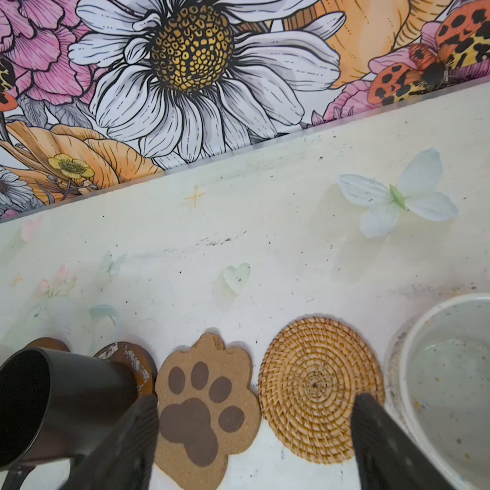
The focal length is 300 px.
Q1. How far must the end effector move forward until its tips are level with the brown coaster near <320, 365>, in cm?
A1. 12.5

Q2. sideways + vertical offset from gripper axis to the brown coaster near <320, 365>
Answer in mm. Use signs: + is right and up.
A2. [61, -123]

